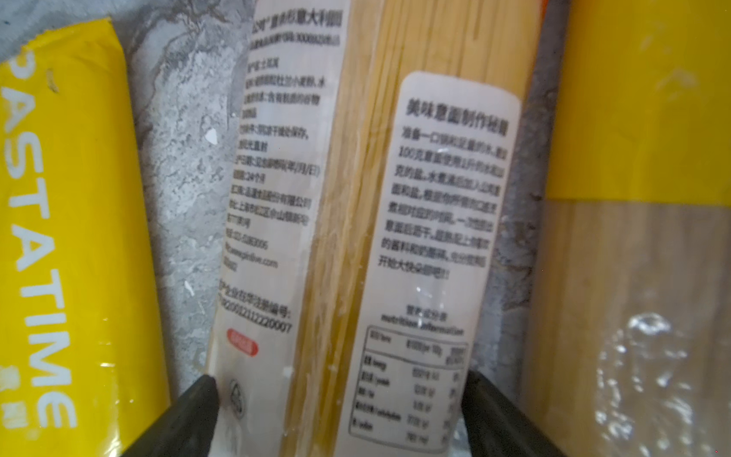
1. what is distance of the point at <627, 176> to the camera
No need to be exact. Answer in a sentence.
Measured from the camera, the point at <627, 176> is 8 centimetres away.
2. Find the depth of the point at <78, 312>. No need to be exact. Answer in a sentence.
The point at <78, 312> sits 10 centimetres from the camera.
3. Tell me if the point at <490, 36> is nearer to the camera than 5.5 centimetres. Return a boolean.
false
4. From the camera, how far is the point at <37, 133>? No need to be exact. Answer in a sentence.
From the viewpoint of this photo, the point at <37, 133> is 9 centimetres away.
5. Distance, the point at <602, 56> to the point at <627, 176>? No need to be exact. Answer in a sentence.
The point at <602, 56> and the point at <627, 176> are 3 centimetres apart.
